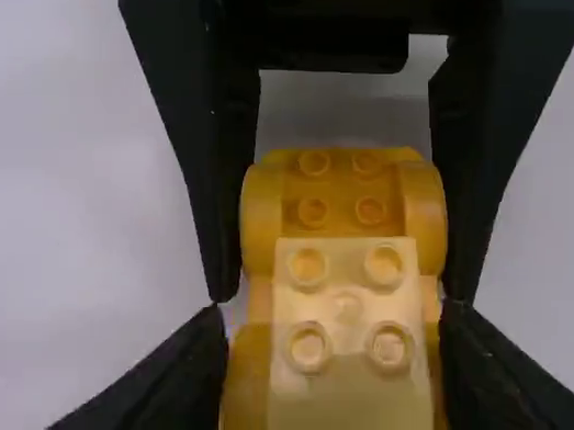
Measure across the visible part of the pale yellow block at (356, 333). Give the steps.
Physical size ≈ 3.2 cm
Endpoints: (272, 333), (425, 333)
Size in the image = 425 - 272 = 153 px
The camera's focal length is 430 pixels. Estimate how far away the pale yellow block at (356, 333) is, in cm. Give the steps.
Distance = focal length · physical size / size in the image = 430 · 3.2 / 153 = 9.0 cm
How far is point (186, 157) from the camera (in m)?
0.103
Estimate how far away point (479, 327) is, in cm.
7.7
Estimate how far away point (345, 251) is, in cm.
9.7
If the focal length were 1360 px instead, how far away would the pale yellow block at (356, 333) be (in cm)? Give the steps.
Distance = focal length · physical size / size in the image = 1360 · 3.2 / 153 = 28.4 cm
